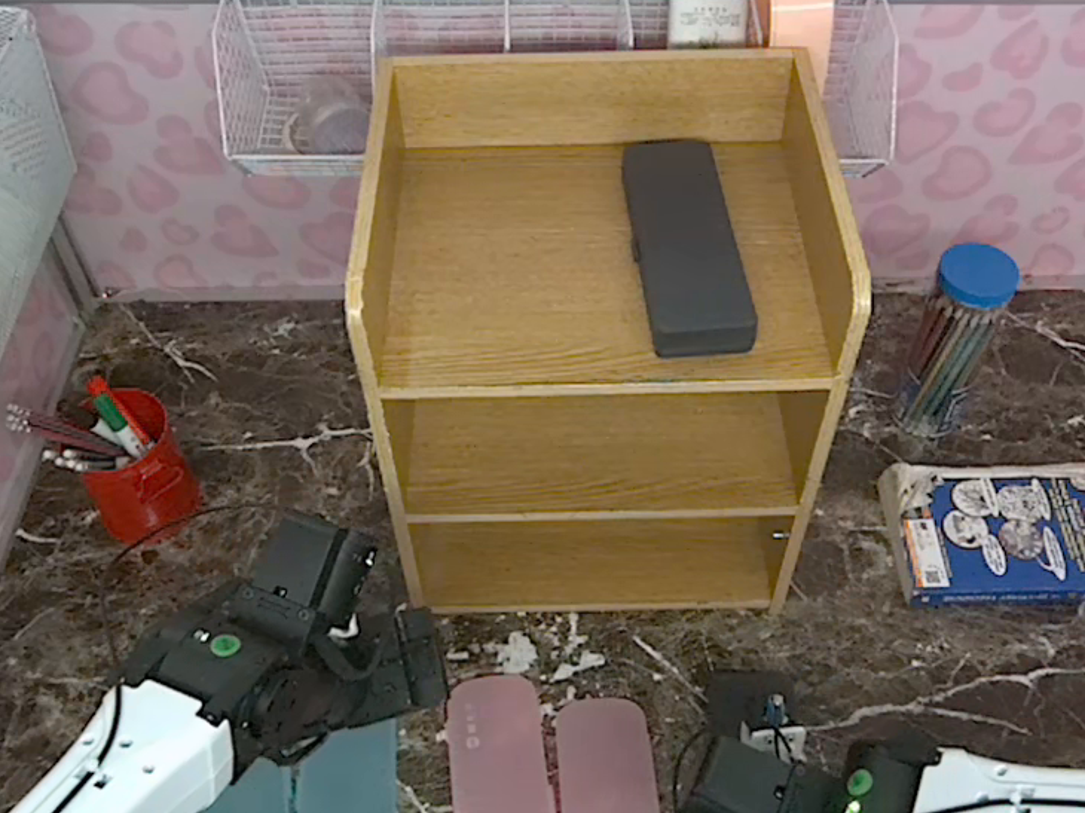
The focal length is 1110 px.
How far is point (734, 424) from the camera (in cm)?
90.1
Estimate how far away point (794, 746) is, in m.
0.774
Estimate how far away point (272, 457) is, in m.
1.105
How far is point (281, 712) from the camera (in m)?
0.587
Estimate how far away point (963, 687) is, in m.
0.936
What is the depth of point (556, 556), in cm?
99.6
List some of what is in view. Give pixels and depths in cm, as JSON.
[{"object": "blue-lid pencil tube", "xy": [978, 281], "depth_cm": 96.4}, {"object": "wooden three-tier shelf", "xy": [547, 460], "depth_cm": 88.6}, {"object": "blue white box", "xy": [959, 532], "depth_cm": 100.1}]
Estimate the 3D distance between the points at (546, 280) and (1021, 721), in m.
0.540
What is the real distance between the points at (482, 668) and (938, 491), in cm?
44.8
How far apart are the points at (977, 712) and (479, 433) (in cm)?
47.4
